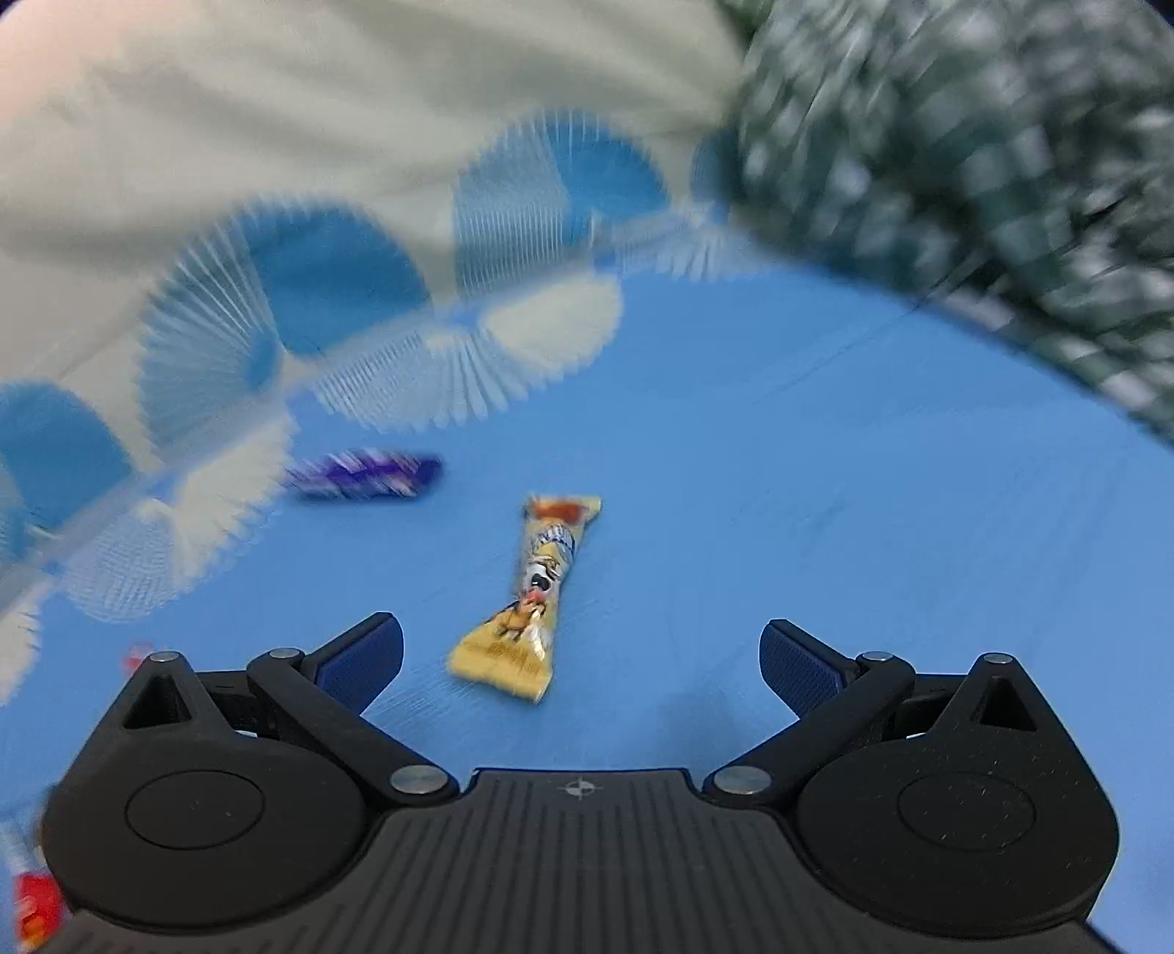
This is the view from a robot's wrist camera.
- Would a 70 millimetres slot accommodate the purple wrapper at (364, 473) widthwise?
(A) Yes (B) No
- A
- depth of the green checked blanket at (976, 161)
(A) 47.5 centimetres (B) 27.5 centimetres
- B
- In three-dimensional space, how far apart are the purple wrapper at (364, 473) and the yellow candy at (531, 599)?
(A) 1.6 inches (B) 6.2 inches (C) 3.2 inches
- B
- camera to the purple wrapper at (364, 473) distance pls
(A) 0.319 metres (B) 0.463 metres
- A
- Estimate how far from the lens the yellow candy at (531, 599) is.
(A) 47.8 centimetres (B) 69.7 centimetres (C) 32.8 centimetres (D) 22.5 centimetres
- D
